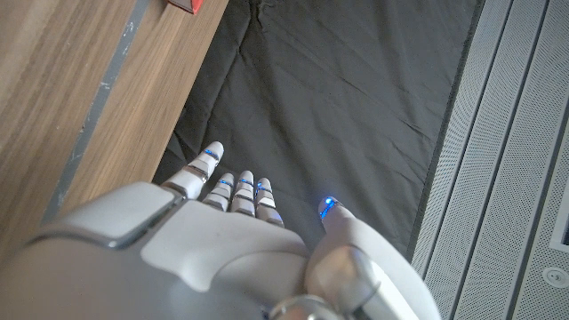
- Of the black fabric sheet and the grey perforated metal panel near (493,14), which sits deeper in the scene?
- The grey perforated metal panel
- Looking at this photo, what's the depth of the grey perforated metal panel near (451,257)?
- 1183 millimeters
